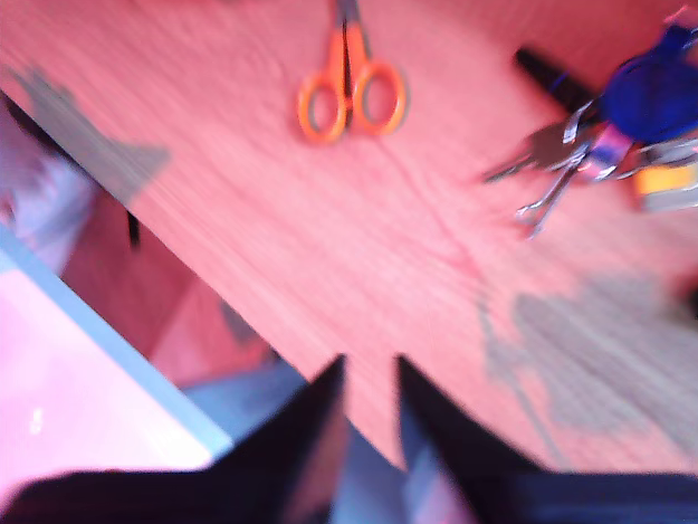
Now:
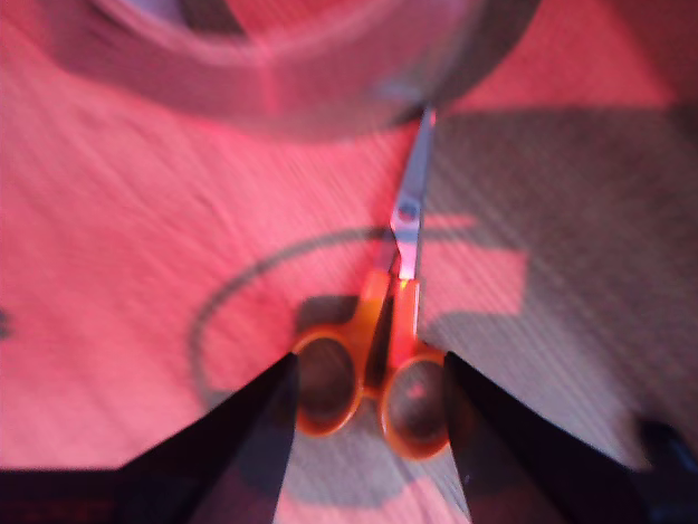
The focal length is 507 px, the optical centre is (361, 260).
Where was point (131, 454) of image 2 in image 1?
[241, 200]
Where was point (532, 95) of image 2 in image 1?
out of view
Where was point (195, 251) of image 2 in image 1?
[247, 68]
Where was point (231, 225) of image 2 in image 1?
[261, 44]
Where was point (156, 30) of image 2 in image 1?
out of view
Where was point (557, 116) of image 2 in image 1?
out of view
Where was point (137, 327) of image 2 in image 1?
[229, 125]
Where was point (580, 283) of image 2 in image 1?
out of view
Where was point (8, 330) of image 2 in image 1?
[169, 154]
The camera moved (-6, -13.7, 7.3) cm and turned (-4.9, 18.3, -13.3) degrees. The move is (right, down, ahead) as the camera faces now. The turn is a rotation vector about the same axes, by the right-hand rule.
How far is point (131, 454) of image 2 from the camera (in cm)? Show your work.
Match in image 1: (241, 200)
Lens distortion: small
Without the rotation = (241, 200) rotated by (4.9, -18.3, 13.3) degrees = (73, 93)
Parallax in y = 93 - 454 = -361 px
Pixels from centre = 93 - 260 = -167 px
Depth = (focal length * move down - pixels from centre * move ahead) / parallax = (507 * (-13.7) - (-167) * 7.3) / (-361) = (-6945.9 - (-1219.1)) / (-361) = -5726.8 / (-361) = 15.9 cm
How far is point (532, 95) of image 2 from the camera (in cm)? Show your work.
Match in image 1: out of view, so can't triangulate
Depth ~ 13.8 cm
